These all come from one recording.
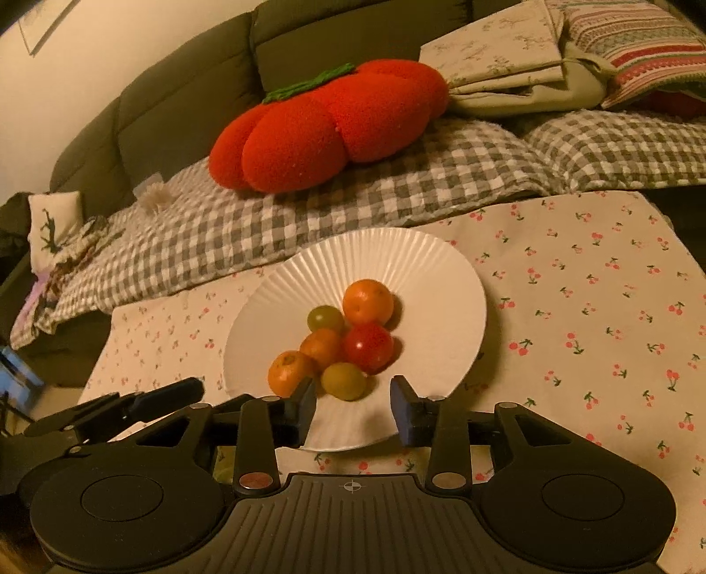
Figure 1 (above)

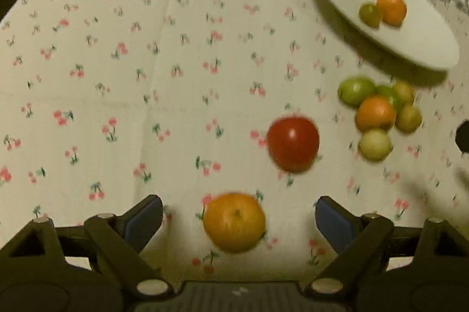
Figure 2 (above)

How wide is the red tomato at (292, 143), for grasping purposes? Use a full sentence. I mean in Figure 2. The red tomato at (292, 143) measures 3.7 cm across.
